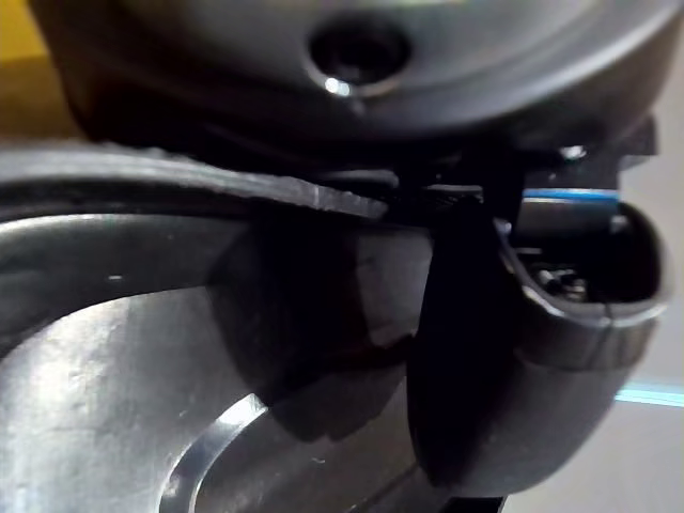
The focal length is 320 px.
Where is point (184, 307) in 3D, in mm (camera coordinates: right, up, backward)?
(-37, -7, -69)

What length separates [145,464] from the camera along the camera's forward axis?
6.5cm

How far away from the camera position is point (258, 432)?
83mm

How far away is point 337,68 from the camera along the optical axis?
1.68 inches

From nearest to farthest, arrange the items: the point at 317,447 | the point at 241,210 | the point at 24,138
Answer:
the point at 24,138 → the point at 241,210 → the point at 317,447

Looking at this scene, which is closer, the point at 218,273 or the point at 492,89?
the point at 492,89

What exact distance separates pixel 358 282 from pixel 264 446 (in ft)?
0.163

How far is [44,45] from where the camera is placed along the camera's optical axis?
45 mm

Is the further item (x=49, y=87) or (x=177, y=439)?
(x=177, y=439)

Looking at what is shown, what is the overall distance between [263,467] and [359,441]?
3.1cm

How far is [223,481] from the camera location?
0.078 meters

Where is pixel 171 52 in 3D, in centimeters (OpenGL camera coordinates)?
(-2.4, 2.9, -4.1)

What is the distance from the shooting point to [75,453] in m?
0.058

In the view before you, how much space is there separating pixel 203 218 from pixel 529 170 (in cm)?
5.9

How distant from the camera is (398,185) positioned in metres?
0.064

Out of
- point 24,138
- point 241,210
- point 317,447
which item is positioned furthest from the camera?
point 317,447

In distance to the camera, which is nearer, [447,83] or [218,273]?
[447,83]

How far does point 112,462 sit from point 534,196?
9.1 cm

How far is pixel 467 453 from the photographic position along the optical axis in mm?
63

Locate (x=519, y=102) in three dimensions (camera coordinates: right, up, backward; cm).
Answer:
(2.3, 2.4, -4.4)

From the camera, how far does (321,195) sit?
6.9 cm

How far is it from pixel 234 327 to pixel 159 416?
0.91 inches
